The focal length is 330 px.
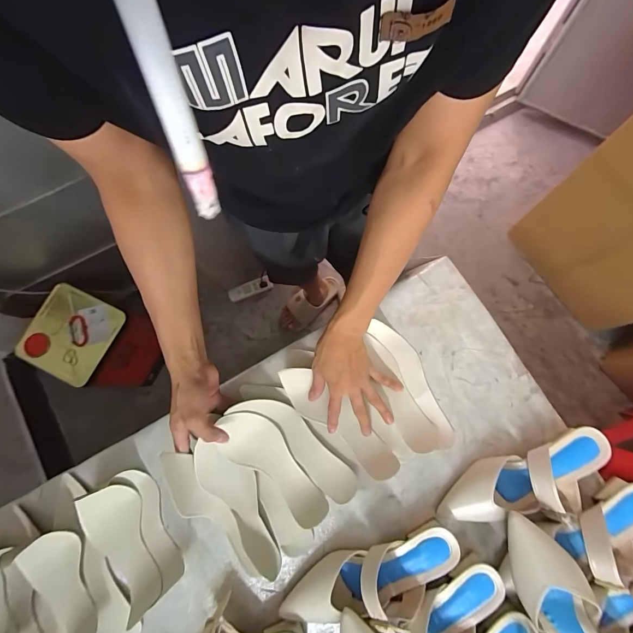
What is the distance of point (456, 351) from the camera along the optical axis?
0.518 metres

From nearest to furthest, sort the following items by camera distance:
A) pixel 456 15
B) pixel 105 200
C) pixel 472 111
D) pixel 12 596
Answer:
pixel 456 15
pixel 472 111
pixel 105 200
pixel 12 596

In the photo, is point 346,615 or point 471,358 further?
point 471,358

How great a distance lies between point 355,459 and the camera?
1.606 feet

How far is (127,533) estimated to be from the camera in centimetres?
49.2

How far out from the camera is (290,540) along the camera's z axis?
47.8 centimetres

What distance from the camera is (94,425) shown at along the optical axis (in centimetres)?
126.9

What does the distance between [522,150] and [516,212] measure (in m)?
0.294

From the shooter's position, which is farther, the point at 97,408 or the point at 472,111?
the point at 97,408

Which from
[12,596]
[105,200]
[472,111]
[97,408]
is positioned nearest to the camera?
[472,111]

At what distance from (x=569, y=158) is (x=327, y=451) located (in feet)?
4.977

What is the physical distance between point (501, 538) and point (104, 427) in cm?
134.9

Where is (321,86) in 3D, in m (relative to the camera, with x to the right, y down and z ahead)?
(0.004, -0.149, 0.213)

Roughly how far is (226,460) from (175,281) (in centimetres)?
26.2

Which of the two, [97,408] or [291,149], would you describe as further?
[97,408]

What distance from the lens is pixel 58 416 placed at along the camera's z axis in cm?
119.8

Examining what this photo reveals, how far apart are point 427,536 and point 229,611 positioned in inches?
11.55

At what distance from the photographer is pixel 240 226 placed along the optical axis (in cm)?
129.8

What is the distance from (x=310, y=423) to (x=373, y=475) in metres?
0.120

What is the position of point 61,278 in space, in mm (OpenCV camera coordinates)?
(-721, -109, 985)

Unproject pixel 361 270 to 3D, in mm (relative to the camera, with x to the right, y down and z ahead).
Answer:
(59, -57, 402)

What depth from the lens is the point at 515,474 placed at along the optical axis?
46.4 centimetres

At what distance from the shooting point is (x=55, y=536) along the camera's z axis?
477 millimetres
